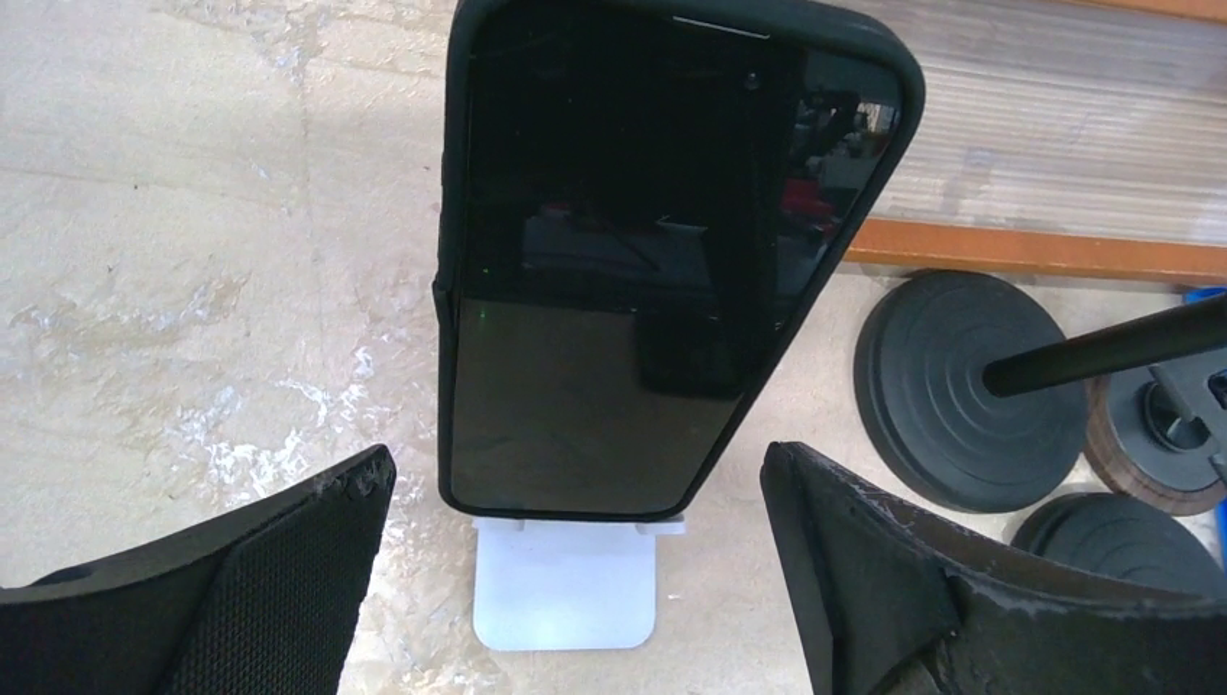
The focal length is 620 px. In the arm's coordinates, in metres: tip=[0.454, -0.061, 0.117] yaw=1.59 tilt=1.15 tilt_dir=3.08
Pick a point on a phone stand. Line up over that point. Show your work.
Phone stand: pixel (565, 592)
Spot straight below the gripper: (580, 468)
Offset right in the picture ≈ 0.004 m
Offset up in the picture ≈ -0.035 m
Picture right, in the arm's axes = (cos(yaw), sin(yaw)) = (cos(1.59), sin(1.59)) = (-0.019, 1.000)
Picture up, in the arm's axes = (-sin(yaw), cos(yaw)) = (-1.000, -0.019)
Move = offset right × picture right + offset up × picture up = 0.004 × (-0.019, 1.000) + (-0.035) × (-1.000, -0.019) = (0.035, 0.005) m
Target = tip + move = (0.454, -0.061) + (0.035, 0.005) = (0.489, -0.056) m
Distance to move = √(0.035² + 0.005²) = 0.035 m
Lined up before the move (within 0.02 m)? 0.035 ≥ 0.02, so no
